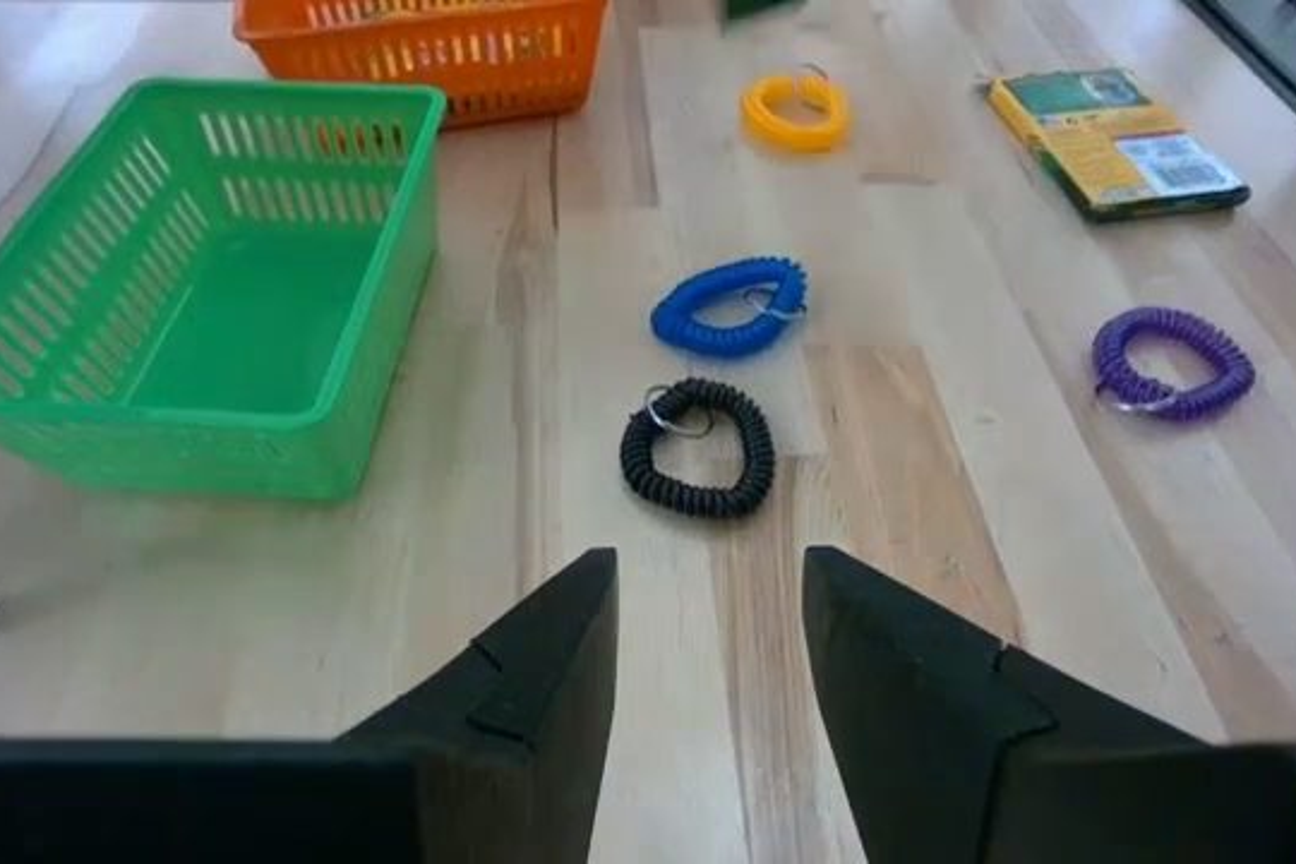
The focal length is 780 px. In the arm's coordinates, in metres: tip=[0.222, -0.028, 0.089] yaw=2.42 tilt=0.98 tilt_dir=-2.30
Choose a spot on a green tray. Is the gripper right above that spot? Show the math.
Green tray: pixel (162, 349)
Where the gripper would land: (679, 767)
Error right in the image ≈ -0.179 m
Error up in the image ≈ 0.135 m
Image right, in the arm's axes = (cos(yaw), sin(yaw)) = (cos(2.42), sin(2.42)) = (-0.751, 0.661)
Image up, in the arm's axes = (-sin(yaw), cos(yaw)) = (-0.661, -0.751)
Move = error right × image right + error up × image up = -0.179 × (-0.751, 0.661) + 0.135 × (-0.661, -0.751) = (0.045, -0.220) m
Goal = tip + move = (0.222, -0.028) + (0.045, -0.220) = (0.267, -0.248) m
Distance to move = √(0.045² + (-0.220)²) = 0.225 m
Lined up (within 0.02 m)? 0.225 ≥ 0.02, so no
